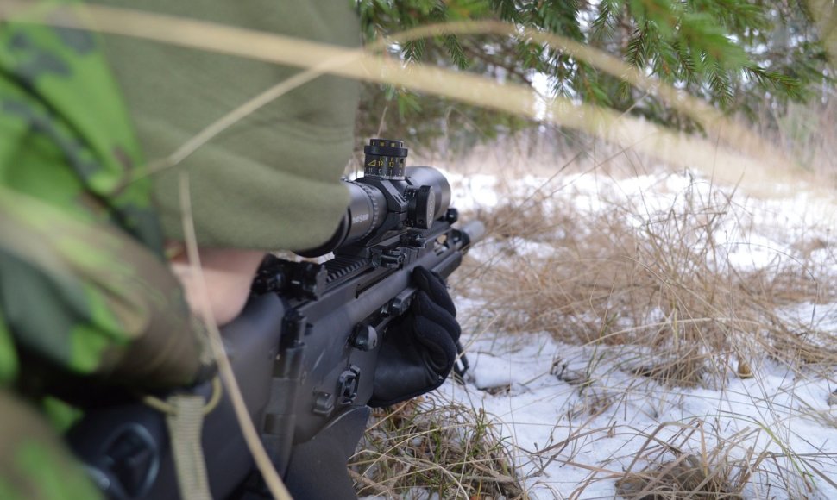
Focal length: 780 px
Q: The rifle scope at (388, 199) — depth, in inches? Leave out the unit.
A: 26.7
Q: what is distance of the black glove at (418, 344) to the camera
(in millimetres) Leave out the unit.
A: 743
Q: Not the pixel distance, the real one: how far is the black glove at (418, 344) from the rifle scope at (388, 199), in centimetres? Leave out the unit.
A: 15.1
